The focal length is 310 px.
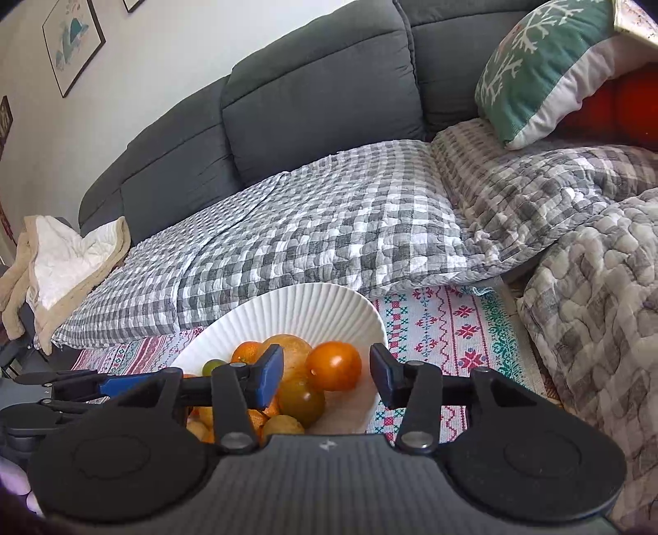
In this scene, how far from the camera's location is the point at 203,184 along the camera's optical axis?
881 millimetres

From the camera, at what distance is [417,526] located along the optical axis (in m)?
0.033

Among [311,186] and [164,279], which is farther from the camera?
[311,186]

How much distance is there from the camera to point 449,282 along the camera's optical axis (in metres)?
0.217

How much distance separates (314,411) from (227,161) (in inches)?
34.54

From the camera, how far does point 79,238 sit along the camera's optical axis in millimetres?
1212

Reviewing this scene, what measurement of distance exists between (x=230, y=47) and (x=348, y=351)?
3.815 ft

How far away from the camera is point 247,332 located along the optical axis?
0.929 ft

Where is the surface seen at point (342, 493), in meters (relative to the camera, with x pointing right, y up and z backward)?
(0.003, -0.035, -0.042)

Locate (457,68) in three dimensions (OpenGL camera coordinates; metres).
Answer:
(0.294, 0.474, -0.522)

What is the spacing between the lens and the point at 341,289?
24.9cm

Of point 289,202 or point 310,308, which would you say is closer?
point 310,308

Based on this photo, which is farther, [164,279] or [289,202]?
[289,202]

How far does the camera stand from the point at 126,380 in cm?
19.4

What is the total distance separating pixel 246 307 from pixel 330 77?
615mm

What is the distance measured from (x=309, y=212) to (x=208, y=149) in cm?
67.6

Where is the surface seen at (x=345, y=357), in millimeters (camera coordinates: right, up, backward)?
(11, -44, -171)

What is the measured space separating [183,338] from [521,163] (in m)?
0.449

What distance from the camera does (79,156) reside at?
1.203 metres

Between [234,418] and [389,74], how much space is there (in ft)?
2.429

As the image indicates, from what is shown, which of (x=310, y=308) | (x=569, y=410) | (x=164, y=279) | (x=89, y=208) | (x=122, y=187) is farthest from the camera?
(x=89, y=208)

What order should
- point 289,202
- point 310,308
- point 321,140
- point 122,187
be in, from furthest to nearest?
point 122,187 → point 321,140 → point 289,202 → point 310,308

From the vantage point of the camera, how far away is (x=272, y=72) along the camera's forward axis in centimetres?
69.3
